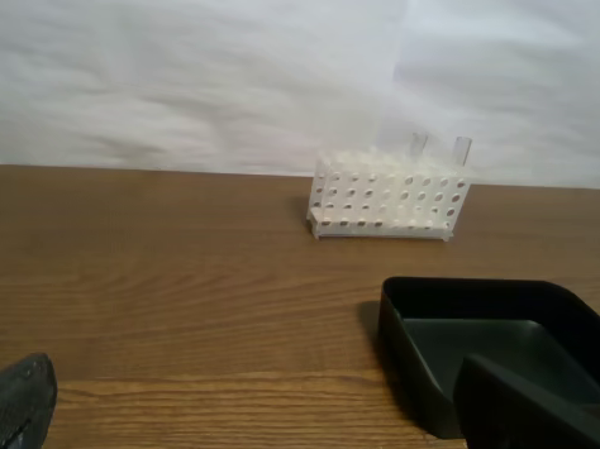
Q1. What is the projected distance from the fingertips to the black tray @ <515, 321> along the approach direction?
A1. 25.2cm

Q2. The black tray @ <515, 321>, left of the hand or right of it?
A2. right

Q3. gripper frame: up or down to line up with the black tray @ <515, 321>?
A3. down

